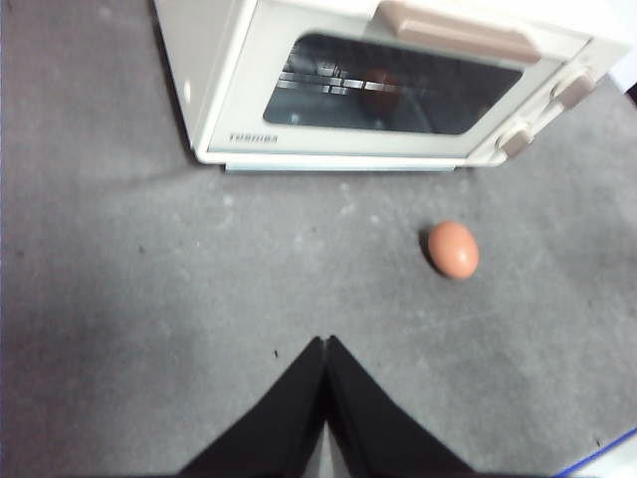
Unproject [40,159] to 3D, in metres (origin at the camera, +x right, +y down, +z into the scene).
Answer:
(-0.209, -0.058, 0.332)

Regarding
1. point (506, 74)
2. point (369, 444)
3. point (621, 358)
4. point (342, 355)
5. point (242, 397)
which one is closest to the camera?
point (369, 444)

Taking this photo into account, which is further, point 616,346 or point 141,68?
point 616,346

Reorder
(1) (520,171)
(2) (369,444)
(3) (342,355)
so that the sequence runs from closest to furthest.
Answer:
(2) (369,444), (3) (342,355), (1) (520,171)

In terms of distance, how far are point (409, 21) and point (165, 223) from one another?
22.3 cm

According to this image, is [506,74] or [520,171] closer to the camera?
[506,74]

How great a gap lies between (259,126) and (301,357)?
0.889 feet

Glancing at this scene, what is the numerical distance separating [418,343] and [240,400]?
0.17 metres

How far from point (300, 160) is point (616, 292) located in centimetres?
43.7

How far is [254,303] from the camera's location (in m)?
0.35

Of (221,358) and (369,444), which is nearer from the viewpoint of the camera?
(369,444)

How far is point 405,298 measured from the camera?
0.41 m

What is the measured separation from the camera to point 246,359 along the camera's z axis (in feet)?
1.06

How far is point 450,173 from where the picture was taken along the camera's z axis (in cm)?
54.2

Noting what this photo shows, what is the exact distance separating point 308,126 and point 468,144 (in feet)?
0.66

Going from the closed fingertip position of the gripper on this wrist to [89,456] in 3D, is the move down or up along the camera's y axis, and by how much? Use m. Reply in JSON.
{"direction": "down", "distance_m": 0.093}

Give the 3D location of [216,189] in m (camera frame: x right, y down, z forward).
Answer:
(-0.093, -0.042, 0.385)

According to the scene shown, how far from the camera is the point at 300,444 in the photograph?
3.29 inches

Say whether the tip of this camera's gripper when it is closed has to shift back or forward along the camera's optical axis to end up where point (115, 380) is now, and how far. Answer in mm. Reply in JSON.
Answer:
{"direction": "forward", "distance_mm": 157}

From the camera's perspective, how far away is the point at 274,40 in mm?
279

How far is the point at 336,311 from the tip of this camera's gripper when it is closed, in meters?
0.25

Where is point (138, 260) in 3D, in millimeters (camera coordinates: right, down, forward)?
(-134, 15, 325)

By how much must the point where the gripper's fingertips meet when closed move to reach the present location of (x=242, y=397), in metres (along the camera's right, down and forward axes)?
(-0.058, 0.078, 0.184)

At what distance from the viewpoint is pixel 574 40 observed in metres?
0.37

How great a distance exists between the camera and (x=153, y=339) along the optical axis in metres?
0.30

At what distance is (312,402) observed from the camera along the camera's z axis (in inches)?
3.70

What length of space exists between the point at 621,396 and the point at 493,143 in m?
0.30
